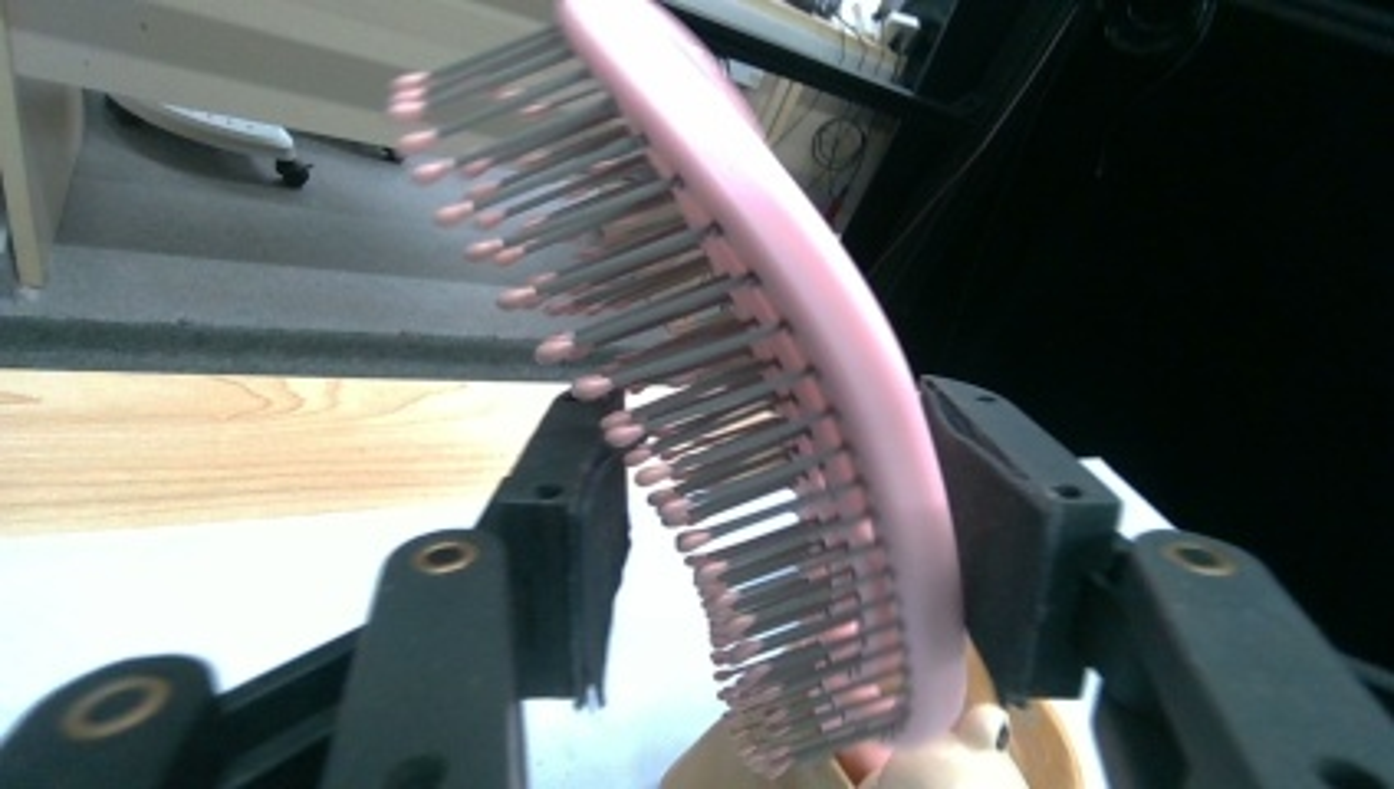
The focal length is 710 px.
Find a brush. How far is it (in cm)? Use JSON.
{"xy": [708, 290], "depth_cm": 8.0}
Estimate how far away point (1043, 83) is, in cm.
119.4
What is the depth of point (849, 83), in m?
1.14
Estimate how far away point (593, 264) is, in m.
0.08
